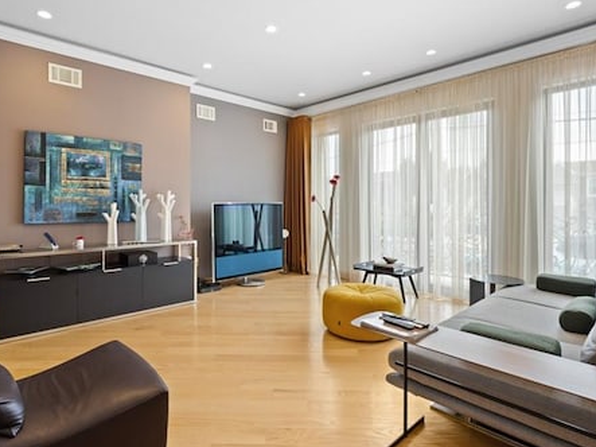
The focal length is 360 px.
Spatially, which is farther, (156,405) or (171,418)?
(171,418)

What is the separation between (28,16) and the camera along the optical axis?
3.00m

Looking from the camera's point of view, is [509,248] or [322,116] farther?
[322,116]

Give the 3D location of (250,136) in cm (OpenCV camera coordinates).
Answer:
(-76, -141, 569)

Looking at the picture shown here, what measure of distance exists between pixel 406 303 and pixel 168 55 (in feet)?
12.9

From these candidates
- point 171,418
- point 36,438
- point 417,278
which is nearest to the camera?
point 36,438

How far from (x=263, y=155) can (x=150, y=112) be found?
2.05 m

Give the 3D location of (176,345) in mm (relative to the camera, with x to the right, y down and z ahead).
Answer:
(-1028, 1016, 3092)

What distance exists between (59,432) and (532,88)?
14.9ft

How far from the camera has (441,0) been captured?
2851 mm

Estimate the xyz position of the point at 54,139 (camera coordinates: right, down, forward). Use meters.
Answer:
(-2.46, -0.86, 3.50)

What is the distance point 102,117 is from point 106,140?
26 cm

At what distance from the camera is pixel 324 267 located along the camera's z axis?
606 cm

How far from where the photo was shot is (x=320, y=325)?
362 centimetres

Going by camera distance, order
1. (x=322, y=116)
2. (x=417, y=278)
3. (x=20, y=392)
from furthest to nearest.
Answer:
(x=322, y=116) > (x=417, y=278) > (x=20, y=392)

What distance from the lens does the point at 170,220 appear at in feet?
14.2

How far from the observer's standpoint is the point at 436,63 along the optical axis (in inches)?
165

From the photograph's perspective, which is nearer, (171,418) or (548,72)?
(171,418)

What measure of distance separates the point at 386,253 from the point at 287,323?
6.72ft

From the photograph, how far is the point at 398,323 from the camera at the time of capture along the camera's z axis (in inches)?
75.5

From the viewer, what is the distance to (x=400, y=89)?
4759mm

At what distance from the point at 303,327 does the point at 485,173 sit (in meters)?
2.63

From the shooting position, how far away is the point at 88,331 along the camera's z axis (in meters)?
3.36
